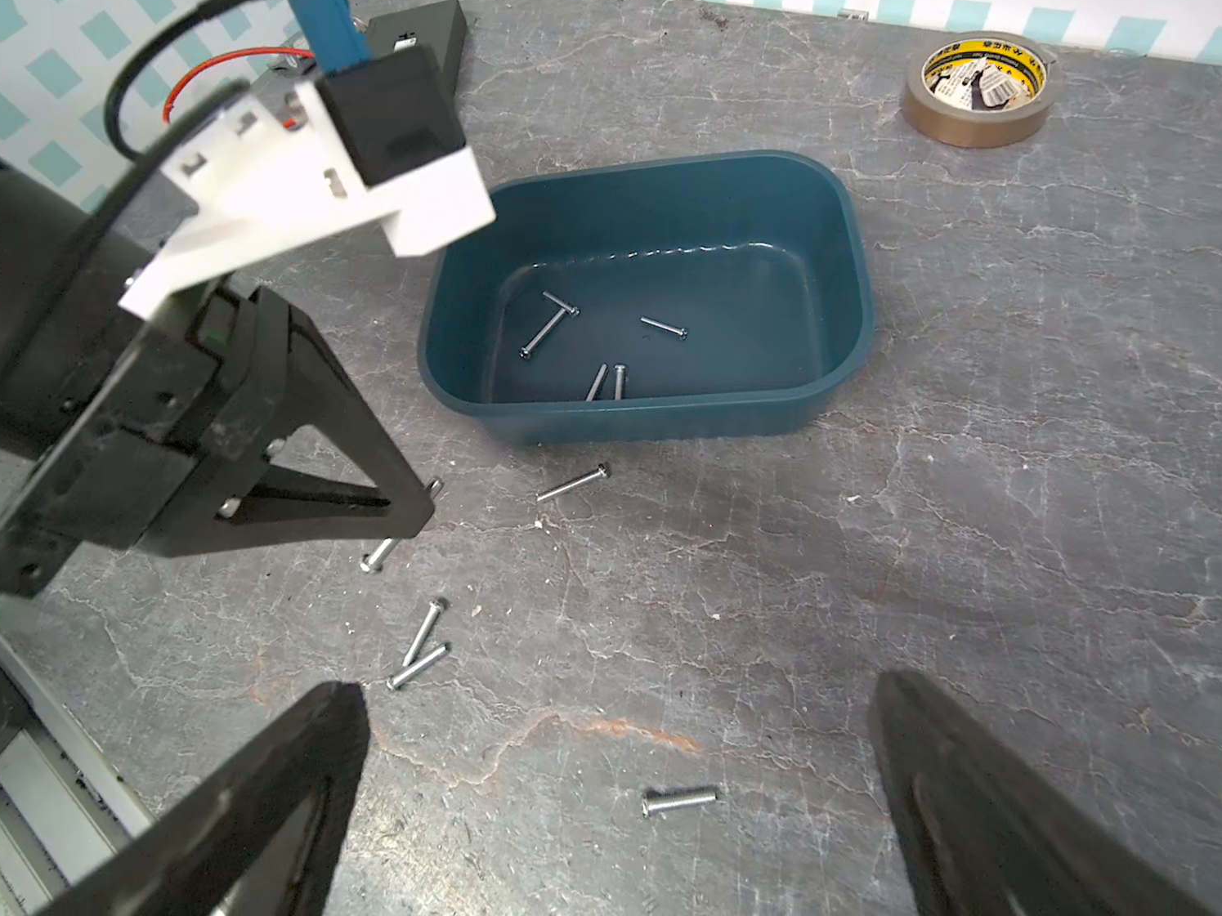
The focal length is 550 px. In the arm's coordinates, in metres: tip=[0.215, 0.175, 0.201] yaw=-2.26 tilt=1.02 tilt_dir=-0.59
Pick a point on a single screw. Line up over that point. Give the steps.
Single screw: at (680, 799)
Spot straight below the gripper: (686, 754)
Error right in the image ≈ -0.004 m
Error up in the image ≈ -0.017 m
Image right, in the arm's axes = (cos(yaw), sin(yaw)) = (cos(-2.26), sin(-2.26)) = (-0.636, -0.772)
Image up, in the arm's axes = (-sin(yaw), cos(yaw)) = (0.772, -0.636)
Move = error right · image right + error up · image up = -0.004 · (-0.636, -0.772) + (-0.017) · (0.772, -0.636) = (-0.011, 0.014) m
New position = tip + move = (0.215, 0.175) + (-0.011, 0.014) = (0.204, 0.189) m
Distance to move = √((-0.011)² + 0.014²) = 0.018 m
Lined up to begin with (within 0.02 m)? 0.018 < 0.02, so yes
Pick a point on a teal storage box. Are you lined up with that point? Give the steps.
Teal storage box: at (856, 276)
Spot straight below the gripper: (686, 754)
Error right in the image ≈ 0.102 m
Error up in the image ≈ 0.200 m
Image right, in the arm's axes = (cos(yaw), sin(yaw)) = (cos(-2.26), sin(-2.26)) = (-0.636, -0.772)
Image up, in the arm's axes = (-sin(yaw), cos(yaw)) = (0.772, -0.636)
Move = error right · image right + error up · image up = 0.102 · (-0.636, -0.772) + 0.200 · (0.772, -0.636) = (0.090, -0.206) m
New position = tip + move = (0.215, 0.175) + (0.090, -0.206) = (0.305, -0.031) m
Distance to move = √(0.090² + (-0.206)²) = 0.225 m
Lined up (within 0.02 m)? 0.225 ≥ 0.02, so no
